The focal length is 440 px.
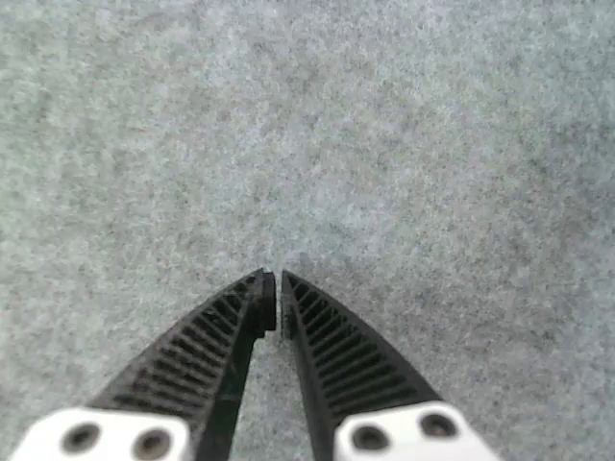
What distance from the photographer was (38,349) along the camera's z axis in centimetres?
12.8

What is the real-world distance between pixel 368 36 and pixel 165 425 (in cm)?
12.5

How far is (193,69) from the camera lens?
137 mm

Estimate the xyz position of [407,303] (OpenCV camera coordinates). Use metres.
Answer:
(0.033, 0.024, 0.138)

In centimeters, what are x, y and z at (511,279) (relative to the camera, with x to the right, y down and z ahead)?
(6.7, 1.7, 14.1)

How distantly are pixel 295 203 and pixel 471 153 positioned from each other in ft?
0.196

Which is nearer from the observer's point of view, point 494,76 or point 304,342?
point 304,342

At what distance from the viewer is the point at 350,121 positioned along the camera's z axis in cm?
13.9

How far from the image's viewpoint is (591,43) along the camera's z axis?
0.147 metres

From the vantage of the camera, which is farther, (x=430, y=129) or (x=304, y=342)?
(x=430, y=129)

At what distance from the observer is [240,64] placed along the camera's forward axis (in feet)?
0.451

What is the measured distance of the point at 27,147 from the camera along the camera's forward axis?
13.2 cm

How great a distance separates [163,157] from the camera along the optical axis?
0.134 metres

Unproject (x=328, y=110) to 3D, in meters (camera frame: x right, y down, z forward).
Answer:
(0.008, -0.036, 0.138)

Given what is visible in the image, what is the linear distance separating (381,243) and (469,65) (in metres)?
0.065

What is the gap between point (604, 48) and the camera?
14.7cm

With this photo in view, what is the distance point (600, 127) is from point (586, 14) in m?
0.039

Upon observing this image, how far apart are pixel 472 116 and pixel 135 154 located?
0.353ft

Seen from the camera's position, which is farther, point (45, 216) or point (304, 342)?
point (45, 216)

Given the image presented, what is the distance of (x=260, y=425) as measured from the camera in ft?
0.430

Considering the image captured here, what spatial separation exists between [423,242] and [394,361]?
59 mm
